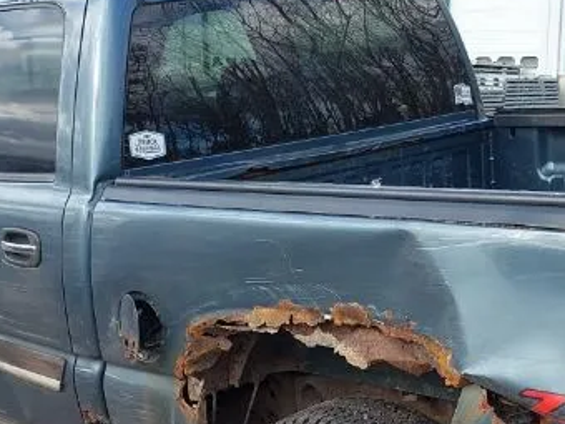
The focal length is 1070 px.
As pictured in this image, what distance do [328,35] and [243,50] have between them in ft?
1.38

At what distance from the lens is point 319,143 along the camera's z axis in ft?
12.6

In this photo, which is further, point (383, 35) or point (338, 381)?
point (383, 35)

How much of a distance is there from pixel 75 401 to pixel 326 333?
3.74 feet

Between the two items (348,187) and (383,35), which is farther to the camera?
(383,35)

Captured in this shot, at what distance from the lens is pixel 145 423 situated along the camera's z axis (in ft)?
10.6

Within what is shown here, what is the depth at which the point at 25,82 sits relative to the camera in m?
3.59

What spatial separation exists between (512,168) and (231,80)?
1440 millimetres

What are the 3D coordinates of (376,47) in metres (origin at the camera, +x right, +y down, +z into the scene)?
(0.36, -0.62, 4.15)

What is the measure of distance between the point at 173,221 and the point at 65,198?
1.66 feet

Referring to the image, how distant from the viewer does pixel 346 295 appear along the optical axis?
2.59m

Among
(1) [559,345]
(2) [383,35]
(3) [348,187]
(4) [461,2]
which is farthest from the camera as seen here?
(4) [461,2]

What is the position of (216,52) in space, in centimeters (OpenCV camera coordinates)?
(-21, -51, 359)

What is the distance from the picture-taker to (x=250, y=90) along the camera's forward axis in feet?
12.1

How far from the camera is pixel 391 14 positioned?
4.28 meters

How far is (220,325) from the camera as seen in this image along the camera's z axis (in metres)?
2.89

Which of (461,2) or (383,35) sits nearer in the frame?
(383,35)

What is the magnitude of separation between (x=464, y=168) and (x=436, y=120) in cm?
23

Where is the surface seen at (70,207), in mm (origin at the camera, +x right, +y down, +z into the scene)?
(-630, -11, 3278)

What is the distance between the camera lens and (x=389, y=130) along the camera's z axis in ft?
13.5

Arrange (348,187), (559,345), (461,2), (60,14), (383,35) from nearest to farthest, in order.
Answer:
(559,345) < (348,187) < (60,14) < (383,35) < (461,2)

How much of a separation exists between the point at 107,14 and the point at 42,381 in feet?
3.90

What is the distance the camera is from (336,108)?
394cm
